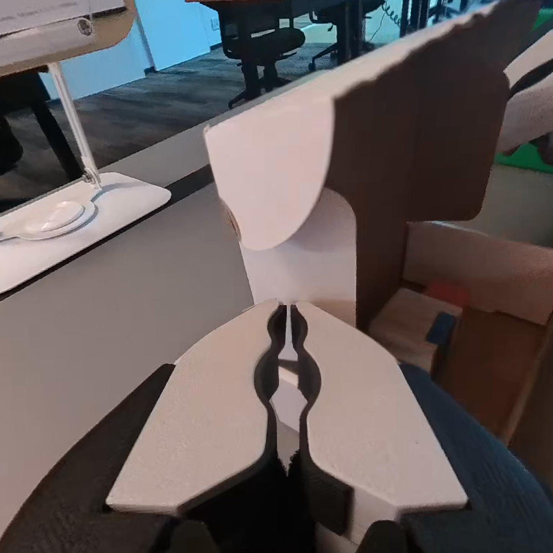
Q1. Depth reading at the lid near (413,128)?
A1. 16.9 centimeters

Q2. So how far away from us is pixel (217,472) in this picture?
A2. 6.4 centimeters

Q3. How far is pixel (217,472) away from pixel (234,343)?
A3. 4.1 centimeters

Q4. Depth to pixel (175,150), please.
A4. 59.5 centimeters

Q5. From this vantage point, how far off is the mailer box near (519,320)?
A5. 24.0 centimeters

Q6. Estimate depth: pixel (95,307).
A6. 32.0 centimeters

Q7. distance camera pixel (46,133)
A7. 184.4 centimeters

Q8. Which of pixel (234,343) and pixel (122,309) is at the front, depth-wise?
A8. pixel (234,343)

